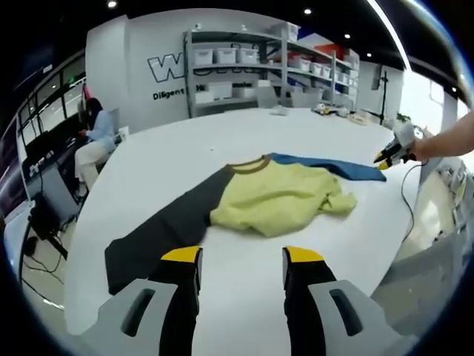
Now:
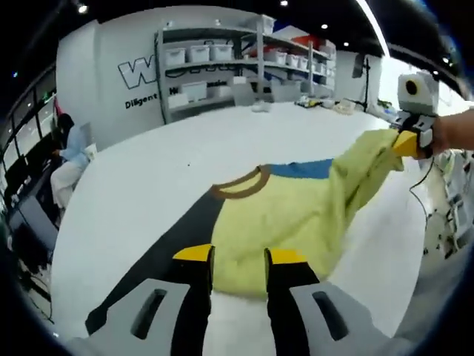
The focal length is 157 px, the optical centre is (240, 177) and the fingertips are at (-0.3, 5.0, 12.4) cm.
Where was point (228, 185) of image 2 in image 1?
[238, 165]
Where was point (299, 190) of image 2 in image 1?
[291, 173]
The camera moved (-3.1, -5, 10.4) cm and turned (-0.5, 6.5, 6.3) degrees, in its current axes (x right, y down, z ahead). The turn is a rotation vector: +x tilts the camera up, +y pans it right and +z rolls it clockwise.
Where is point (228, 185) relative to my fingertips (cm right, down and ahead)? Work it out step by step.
Same point in image 1: (238, 165)
Lens distortion: small
Corrected for the turn = (238, 165) rotated by (0.5, -6.5, -6.3) degrees = (219, 165)
Parallax in y = 165 - 185 = -20 px
Pixels from centre = 165 - 177 = -12 px
Depth = (focal length × move down - pixels from centre × move ahead) / parallax = (157 × (-5) - (-12) × 10.4) / (-20) = (-785 - (-124.8)) / (-20) = -660.2 / (-20) = 33.0 cm
Right of the camera = (x - centre x) × depth / focal length = (228 - 240) × 33.0 / 157 = -2.5 cm
Down from the camera = (y - centre y) × depth / focal length = (185 - 177) × 33.0 / 157 = 1.7 cm
From the fingertips = (right, down, depth) - fingertips = (-2.5, 1.7, 33.0) - (-0.3, 5.0, 12.4) = (-2.2, -3.3, 20.6) cm
Between the fingers? no
